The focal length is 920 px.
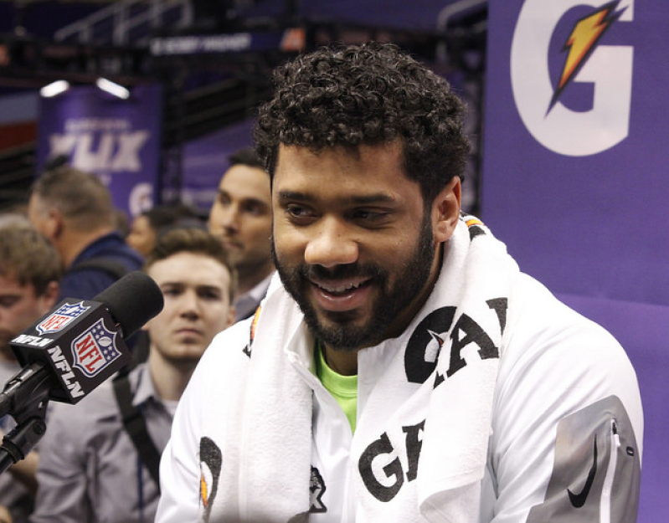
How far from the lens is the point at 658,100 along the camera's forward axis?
1.83 meters

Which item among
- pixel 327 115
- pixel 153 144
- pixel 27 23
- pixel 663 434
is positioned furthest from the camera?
pixel 27 23

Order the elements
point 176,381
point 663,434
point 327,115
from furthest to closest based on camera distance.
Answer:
point 176,381, point 663,434, point 327,115

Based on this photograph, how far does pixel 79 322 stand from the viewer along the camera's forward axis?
1369mm

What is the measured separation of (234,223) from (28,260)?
102 cm

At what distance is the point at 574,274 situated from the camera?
1987 mm

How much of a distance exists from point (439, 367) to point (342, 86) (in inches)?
20.2

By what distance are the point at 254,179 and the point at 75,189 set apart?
119 cm

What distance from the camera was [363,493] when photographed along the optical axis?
159cm

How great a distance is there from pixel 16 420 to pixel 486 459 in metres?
0.78

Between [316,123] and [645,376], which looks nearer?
[316,123]

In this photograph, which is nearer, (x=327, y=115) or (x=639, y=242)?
(x=327, y=115)

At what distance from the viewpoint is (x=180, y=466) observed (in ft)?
6.20

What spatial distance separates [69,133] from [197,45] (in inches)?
84.0

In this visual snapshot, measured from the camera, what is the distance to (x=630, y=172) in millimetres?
1875

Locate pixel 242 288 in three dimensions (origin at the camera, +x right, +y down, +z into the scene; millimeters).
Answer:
(-417, 121, 4145)

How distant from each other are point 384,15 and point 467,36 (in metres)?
3.19

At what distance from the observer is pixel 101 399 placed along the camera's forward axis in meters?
2.94

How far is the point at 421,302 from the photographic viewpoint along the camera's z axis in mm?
1732

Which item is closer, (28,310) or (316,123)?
(316,123)

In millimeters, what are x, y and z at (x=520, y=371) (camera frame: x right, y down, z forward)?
(318, 189, 1563)

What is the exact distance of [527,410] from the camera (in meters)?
1.52

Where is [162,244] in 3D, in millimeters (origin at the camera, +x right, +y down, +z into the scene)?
(-623, -60, 3307)
